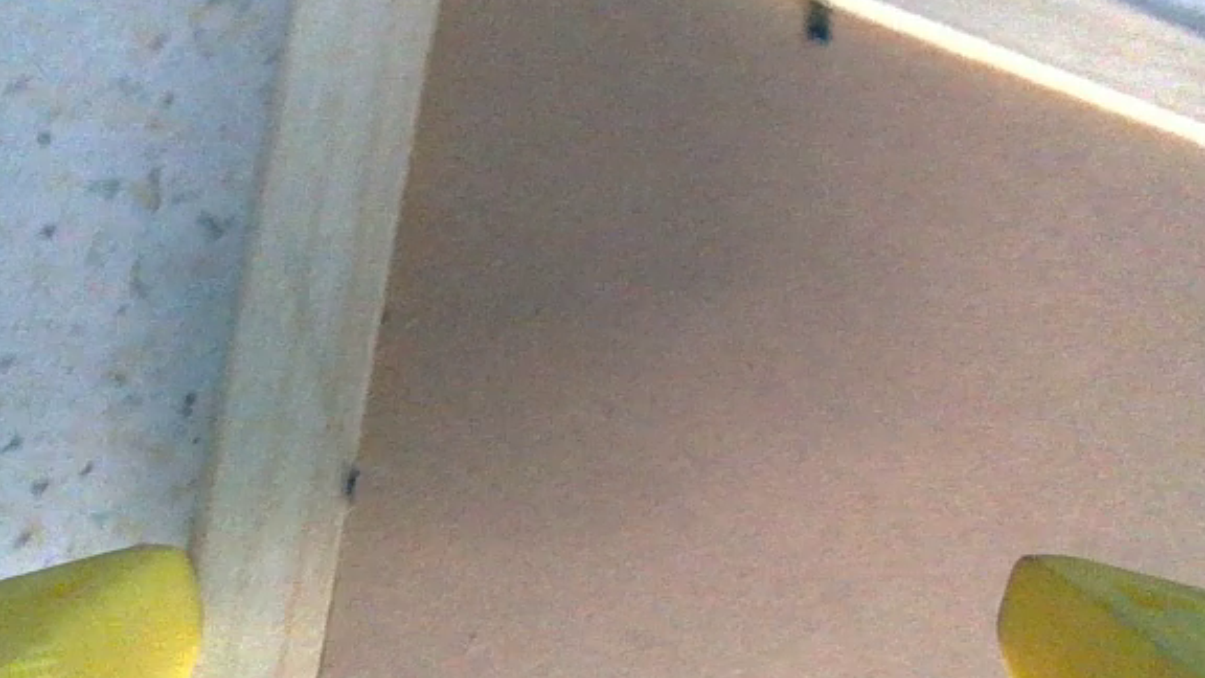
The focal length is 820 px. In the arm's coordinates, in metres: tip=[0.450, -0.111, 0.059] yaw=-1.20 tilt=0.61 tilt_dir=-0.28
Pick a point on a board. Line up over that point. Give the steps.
Board: at (754, 383)
Spot straight below the gripper: (490, 502)
Offset right in the image ≈ 0.051 m
Offset up in the image ≈ 0.018 m
Image right, in the arm's axes = (cos(yaw), sin(yaw)) = (cos(-1.20), sin(-1.20)) = (0.362, -0.932)
Image up, in the arm's axes = (-sin(yaw), cos(yaw)) = (0.932, 0.362)
Move = offset right * image right + offset up * image up = 0.051 * (0.362, -0.932) + 0.018 * (0.932, 0.362) = (0.035, -0.041) m
Target = tip + move = (0.450, -0.111) + (0.035, -0.041) = (0.485, -0.152) m
Length of the move = sqrt(0.035^2 + (-0.041)^2) = 0.054 m
Lined up already (within 0.02 m)? 0.054 >= 0.02, so no
